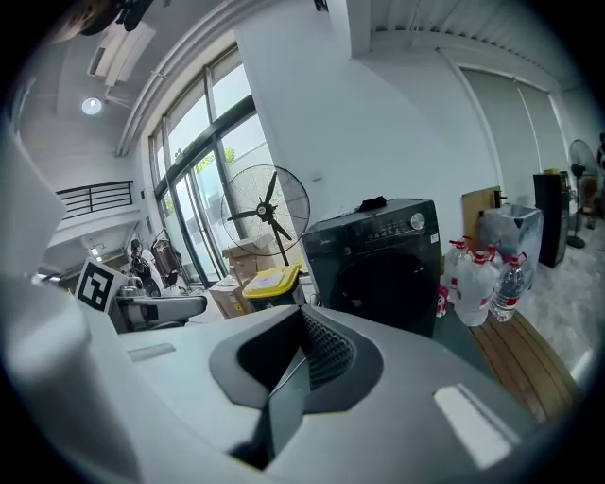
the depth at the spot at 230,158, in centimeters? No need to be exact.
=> 188 centimeters
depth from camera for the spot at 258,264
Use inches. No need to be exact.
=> 60 inches
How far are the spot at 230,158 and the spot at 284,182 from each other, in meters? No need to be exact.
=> 1.39 meters
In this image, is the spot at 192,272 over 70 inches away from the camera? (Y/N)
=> Y
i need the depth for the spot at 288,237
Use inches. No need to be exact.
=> 48 inches
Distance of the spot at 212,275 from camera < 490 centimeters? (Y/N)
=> Y
